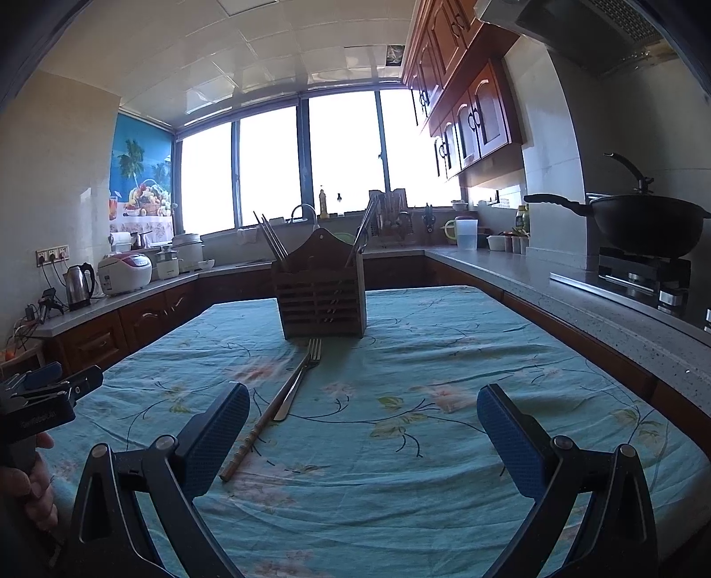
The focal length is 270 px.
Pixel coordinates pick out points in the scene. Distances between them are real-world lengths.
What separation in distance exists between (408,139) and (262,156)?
4.142 feet

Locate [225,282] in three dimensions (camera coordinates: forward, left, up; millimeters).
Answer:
(1550, 839, 135)

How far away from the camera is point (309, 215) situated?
2.048 m

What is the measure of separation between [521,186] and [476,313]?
1.171 m

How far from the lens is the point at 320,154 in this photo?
2.030 metres

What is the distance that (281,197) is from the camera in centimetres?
213.3

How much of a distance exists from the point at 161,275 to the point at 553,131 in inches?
85.87

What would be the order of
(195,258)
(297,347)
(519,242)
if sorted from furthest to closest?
(195,258) → (519,242) → (297,347)

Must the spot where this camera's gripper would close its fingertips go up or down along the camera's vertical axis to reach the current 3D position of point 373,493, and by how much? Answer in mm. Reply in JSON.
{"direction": "down", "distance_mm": 93}

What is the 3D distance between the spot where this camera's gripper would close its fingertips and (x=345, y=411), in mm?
146

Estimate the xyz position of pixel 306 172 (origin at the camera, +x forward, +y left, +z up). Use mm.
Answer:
(2055, 452, 1099)

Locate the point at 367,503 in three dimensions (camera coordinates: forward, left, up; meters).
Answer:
(0.147, -0.004, -0.132)

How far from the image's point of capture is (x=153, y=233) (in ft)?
5.884

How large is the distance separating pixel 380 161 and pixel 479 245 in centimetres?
115.5

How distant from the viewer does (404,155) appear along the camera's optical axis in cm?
201.3

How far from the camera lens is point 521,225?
1.183 meters

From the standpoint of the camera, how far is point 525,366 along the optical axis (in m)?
0.287

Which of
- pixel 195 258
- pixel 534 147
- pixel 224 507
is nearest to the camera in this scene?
pixel 224 507

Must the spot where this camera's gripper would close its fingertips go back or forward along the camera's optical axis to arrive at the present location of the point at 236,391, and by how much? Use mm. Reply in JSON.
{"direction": "back", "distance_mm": 35}

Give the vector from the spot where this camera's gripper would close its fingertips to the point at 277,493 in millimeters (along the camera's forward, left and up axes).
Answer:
(27, 61, -99)

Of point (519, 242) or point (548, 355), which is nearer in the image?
point (548, 355)

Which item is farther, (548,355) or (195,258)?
(195,258)

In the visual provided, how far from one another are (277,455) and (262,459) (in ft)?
0.044

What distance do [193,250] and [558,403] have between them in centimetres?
220.8

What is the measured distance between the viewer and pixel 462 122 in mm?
1214

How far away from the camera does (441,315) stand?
0.515 m

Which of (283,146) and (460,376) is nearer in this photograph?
(460,376)
